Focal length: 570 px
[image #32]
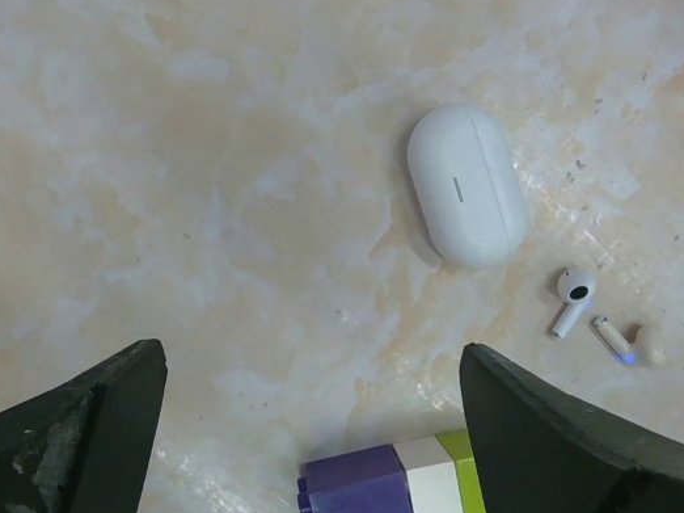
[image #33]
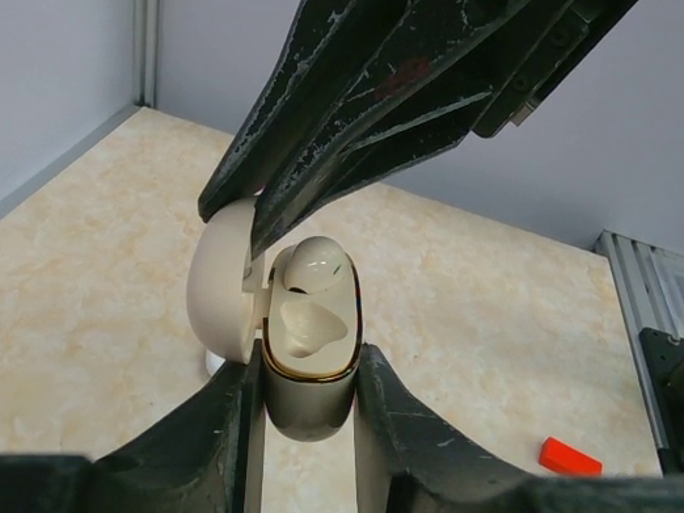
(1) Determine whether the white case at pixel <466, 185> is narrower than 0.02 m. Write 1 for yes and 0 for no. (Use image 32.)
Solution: 0
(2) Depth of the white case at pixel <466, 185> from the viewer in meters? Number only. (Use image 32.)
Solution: 0.221
